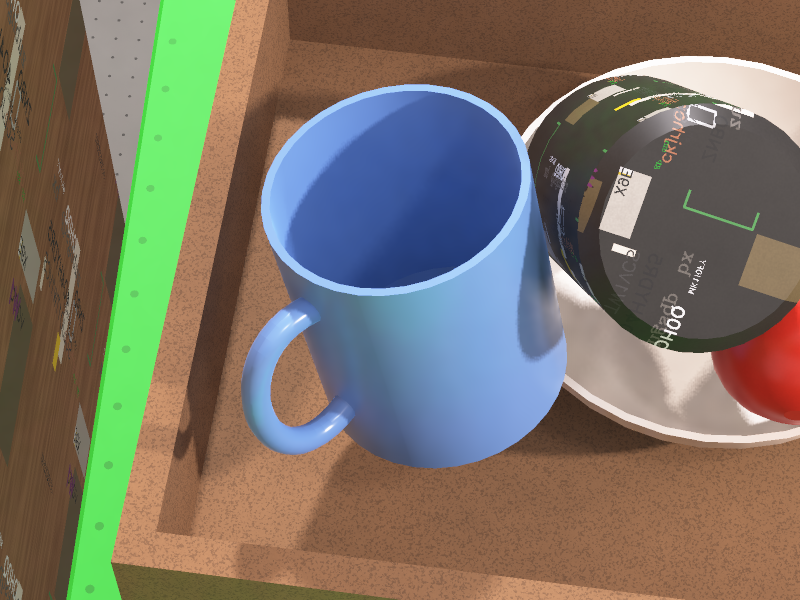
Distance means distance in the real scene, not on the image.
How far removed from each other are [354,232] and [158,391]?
0.09 meters

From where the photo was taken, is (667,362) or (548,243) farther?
(667,362)

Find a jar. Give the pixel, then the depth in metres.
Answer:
(671, 210), 0.665 metres

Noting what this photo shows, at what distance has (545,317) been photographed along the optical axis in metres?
0.72

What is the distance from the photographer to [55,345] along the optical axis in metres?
1.39

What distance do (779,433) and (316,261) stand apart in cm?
18.2

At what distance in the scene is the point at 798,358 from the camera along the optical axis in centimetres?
72.0

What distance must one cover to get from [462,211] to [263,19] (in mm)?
133

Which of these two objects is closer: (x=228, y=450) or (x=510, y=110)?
(x=228, y=450)

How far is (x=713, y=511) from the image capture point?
2.624ft

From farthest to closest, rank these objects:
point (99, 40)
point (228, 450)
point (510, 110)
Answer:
point (99, 40) → point (510, 110) → point (228, 450)

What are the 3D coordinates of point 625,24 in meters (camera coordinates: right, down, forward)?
(0.096, -0.118, 0.874)

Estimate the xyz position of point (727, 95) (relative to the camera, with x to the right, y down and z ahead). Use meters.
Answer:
(0.136, -0.085, 0.850)

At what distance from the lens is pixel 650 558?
2.591 ft

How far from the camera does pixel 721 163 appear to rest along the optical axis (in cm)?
66.4

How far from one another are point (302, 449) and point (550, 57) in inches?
10.33

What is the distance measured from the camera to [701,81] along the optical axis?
847 mm

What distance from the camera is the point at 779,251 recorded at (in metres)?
0.67
